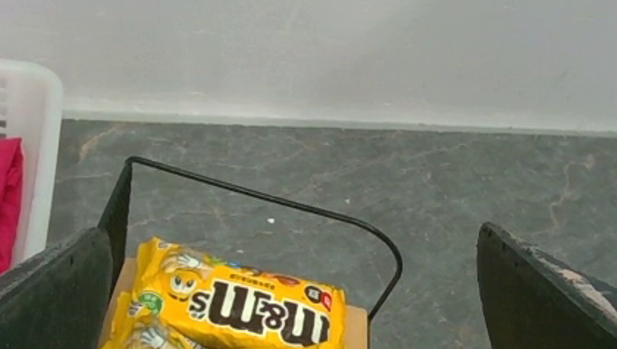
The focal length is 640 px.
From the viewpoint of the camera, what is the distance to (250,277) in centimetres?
35.7

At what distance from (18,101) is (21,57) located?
0.104 metres

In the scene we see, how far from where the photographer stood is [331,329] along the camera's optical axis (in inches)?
14.03

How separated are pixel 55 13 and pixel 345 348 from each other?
0.463 metres

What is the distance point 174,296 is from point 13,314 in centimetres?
24.8

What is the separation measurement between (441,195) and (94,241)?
0.653 m

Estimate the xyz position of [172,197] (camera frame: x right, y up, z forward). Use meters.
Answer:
(-0.138, -0.023, 0.641)

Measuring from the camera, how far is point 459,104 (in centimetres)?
86.9

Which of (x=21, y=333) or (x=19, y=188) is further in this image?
(x=19, y=188)

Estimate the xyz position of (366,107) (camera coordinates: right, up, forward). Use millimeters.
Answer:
(75, 88, 830)

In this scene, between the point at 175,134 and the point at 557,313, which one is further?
the point at 175,134

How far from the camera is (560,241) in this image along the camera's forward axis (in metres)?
0.756

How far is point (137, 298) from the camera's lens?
1.099 feet

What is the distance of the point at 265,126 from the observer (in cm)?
76.0

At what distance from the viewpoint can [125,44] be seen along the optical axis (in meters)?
0.675

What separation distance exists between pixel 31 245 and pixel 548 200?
0.621 meters

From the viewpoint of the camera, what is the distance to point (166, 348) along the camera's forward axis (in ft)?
0.982

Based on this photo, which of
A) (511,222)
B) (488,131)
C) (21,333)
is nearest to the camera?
(21,333)

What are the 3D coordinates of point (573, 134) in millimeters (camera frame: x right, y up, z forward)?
(392, 60, 941)

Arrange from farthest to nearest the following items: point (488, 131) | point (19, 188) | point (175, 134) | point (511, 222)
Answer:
point (488, 131) → point (511, 222) → point (175, 134) → point (19, 188)

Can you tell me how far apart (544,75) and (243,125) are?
1.397 feet

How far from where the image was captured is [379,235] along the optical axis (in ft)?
2.211

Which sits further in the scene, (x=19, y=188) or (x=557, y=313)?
(x=19, y=188)
